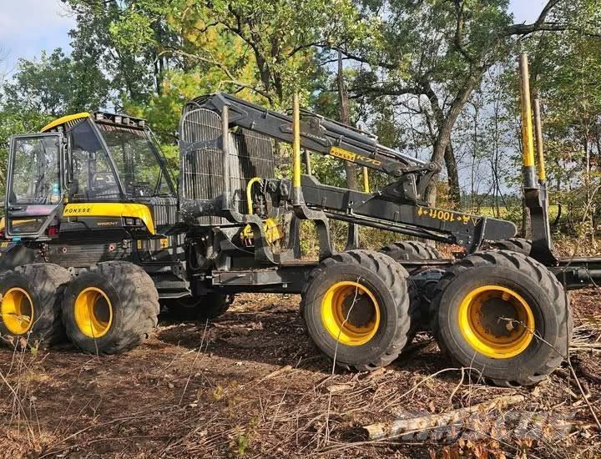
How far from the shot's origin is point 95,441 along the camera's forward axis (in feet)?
11.9

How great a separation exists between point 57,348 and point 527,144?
602 centimetres

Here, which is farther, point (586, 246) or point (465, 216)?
point (586, 246)

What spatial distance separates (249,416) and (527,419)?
1937mm

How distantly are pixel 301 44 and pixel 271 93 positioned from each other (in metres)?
1.90

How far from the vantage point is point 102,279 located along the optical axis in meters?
6.15

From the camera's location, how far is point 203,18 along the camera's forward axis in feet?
45.0

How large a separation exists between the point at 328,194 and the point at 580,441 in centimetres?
363

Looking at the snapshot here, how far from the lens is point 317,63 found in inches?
881

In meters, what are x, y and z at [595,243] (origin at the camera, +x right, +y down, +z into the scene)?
(6.24, 0.29, 10.88)

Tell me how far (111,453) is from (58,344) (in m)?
3.81

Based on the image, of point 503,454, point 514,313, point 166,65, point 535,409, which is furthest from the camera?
point 166,65

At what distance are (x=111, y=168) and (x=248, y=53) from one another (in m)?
9.38

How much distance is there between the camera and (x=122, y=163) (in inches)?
278

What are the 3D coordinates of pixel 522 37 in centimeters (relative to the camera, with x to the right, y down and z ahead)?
(795, -688, 1839)

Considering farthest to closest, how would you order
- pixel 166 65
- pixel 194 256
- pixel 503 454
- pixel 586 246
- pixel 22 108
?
pixel 22 108, pixel 166 65, pixel 586 246, pixel 194 256, pixel 503 454

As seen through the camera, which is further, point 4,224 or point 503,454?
point 4,224

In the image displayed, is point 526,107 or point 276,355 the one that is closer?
point 526,107

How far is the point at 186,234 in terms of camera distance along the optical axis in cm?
684

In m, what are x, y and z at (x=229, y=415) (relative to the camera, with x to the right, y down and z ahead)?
(-0.53, 1.39, 3.84)

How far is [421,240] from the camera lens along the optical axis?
9.38 meters

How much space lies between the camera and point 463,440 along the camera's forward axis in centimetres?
295

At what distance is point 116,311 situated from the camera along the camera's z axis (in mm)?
6027
